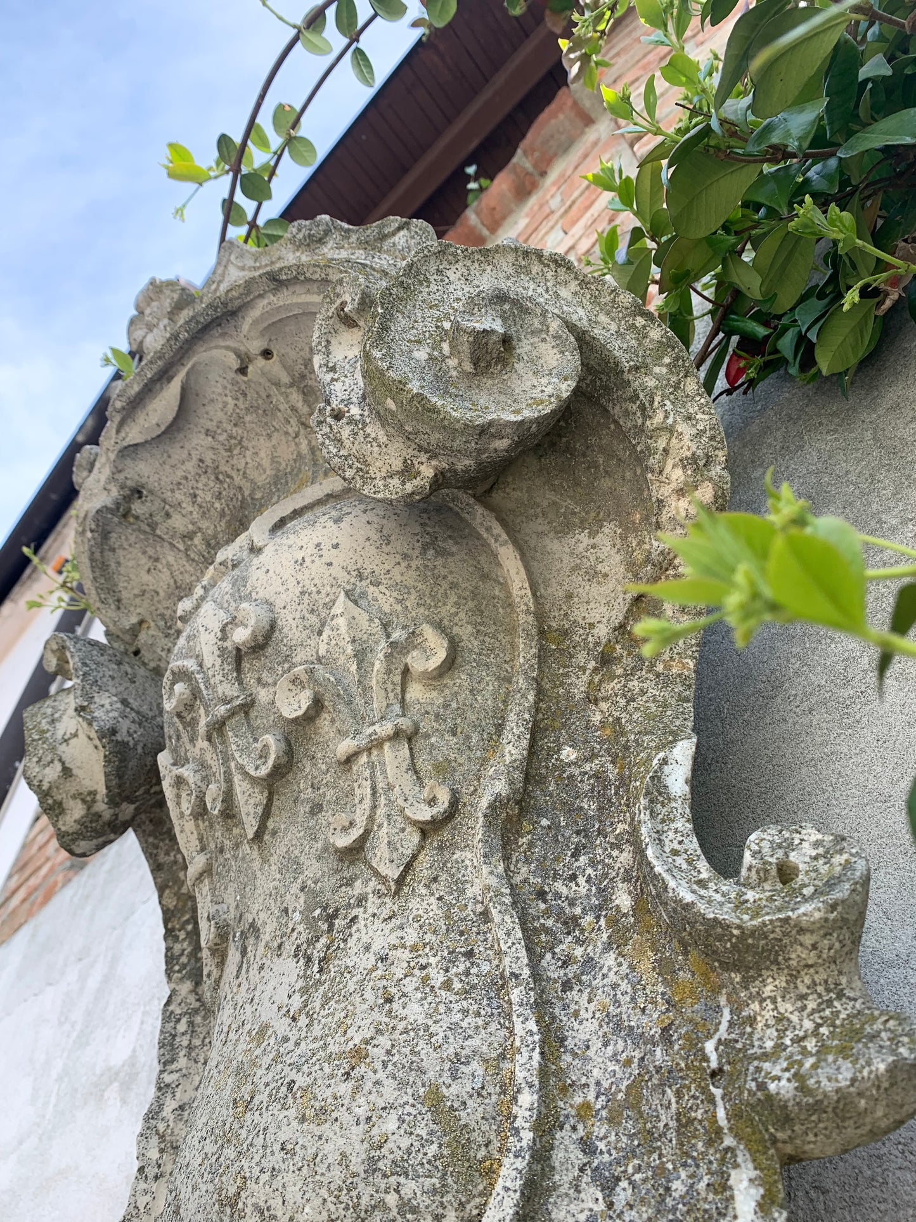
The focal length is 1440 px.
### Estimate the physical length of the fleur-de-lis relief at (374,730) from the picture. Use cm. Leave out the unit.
20.0

